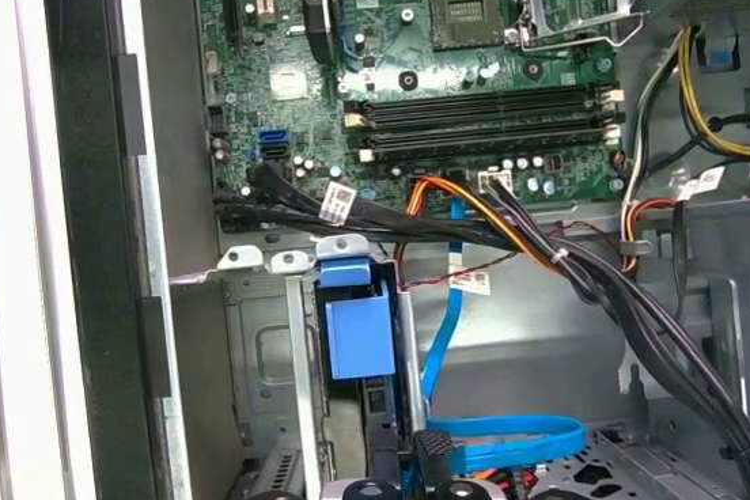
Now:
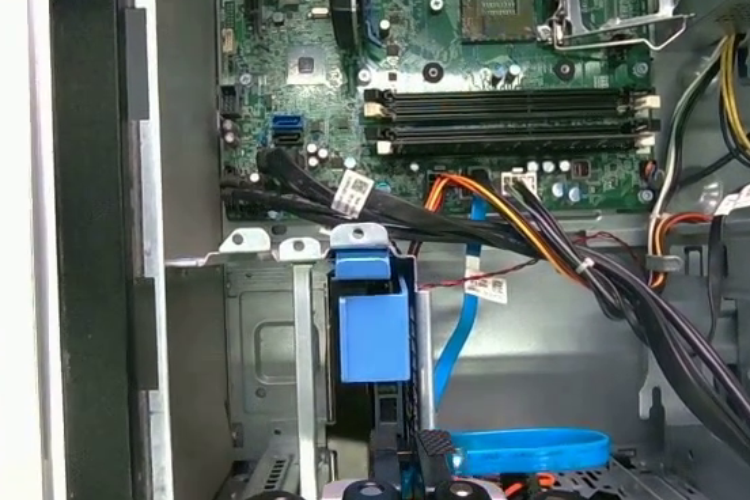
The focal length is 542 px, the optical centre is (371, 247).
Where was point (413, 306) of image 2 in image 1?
[396, 306]
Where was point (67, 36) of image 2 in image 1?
[67, 84]
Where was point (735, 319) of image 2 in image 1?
[708, 296]
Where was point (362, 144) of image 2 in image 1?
[345, 153]
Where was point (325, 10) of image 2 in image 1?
[302, 28]
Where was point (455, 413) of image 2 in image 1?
[449, 401]
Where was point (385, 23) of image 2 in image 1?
[359, 37]
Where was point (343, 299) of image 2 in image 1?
[329, 304]
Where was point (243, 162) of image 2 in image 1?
[234, 177]
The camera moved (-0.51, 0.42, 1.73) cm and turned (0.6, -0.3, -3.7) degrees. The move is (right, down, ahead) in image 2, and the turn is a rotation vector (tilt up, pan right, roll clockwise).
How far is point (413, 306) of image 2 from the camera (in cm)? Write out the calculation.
Match in image 1: (396, 306)
Lens distortion: small
Without the rotation = (396, 306) rotated by (-0.6, 0.3, 3.7) degrees = (395, 313)
Shift in x = 395 - 413 = -18 px
Pixels from centre = 395 - 371 = 24 px
Depth = (focal length · move right - pixels from centre · move ahead) / shift = (542 · (-0.51) - 24 · 1.73) / (-18) = (-276.42 - 41.52) / (-18) = -317.94 / (-18) = 17.7 cm
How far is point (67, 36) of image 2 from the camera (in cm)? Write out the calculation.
Match in image 1: (67, 84)
Lens distortion: small
Without the rotation = (67, 84) rotated by (-0.6, 0.3, 3.7) degrees = (83, 72)
Shift in y = 72 - 36 = 36 px
Pixels from centre = 72 - 247 = -175 px
Depth = (focal length · move down - pixels from centre · move ahead) / shift = (542 · 0.42 - (-175) · 1.73) / 36 = (227.64 - (-302.75)) / 36 = 530.39 / 36 = 14.7 cm
